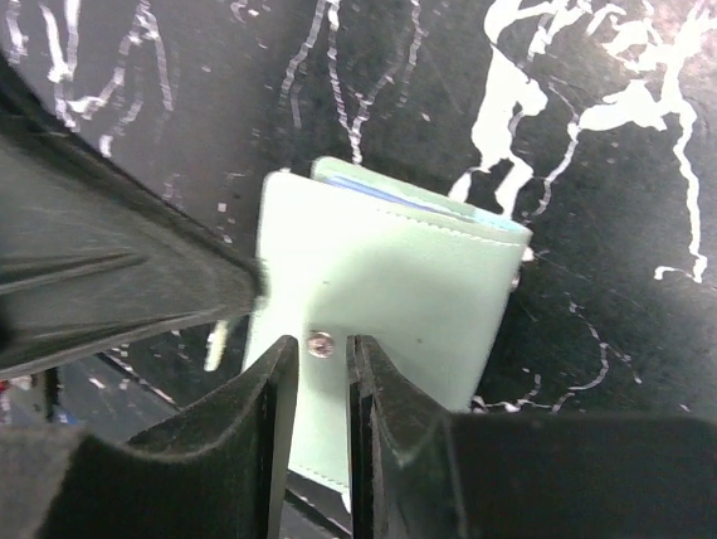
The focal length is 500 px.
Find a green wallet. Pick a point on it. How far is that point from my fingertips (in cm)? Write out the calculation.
Where the fingertips would meet: pixel (321, 344), depth ≈ 14.9 cm
Green wallet: pixel (365, 252), depth ≈ 14.6 cm
Ahead = object depth − fingertip depth = 14.6 − 14.9 = -0.3 cm
Right of the fingertips ≈ 1.3 cm
Down from the fingertips ≈ -2.7 cm
Straight-line distance = √(ahead² + right² + down²) = √((-0.3)² + 1.3² + (-2.7)²) = 3.0 cm
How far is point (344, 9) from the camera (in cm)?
15.4
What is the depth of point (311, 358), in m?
0.16
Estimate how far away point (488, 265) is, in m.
0.14
